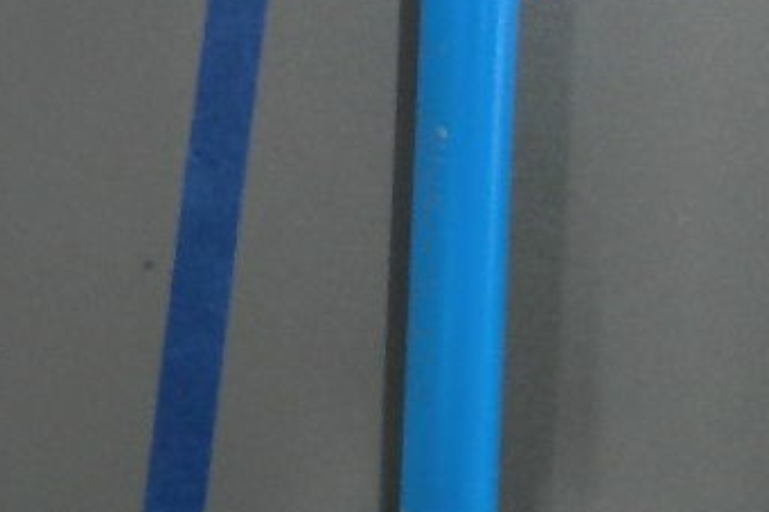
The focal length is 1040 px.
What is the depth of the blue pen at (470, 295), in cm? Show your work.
Physical size ≈ 1.4 cm
Edges: (411, 293), (503, 297)
Apparent size = √((503 - 411)² + (297 - 293)²) = 92 px
Depth = focal length × physical size / apparent size = 1040 × 1.4 / 92 = 15.8 cm
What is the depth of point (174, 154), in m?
0.174
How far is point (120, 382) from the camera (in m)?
0.172
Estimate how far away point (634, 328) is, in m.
0.175
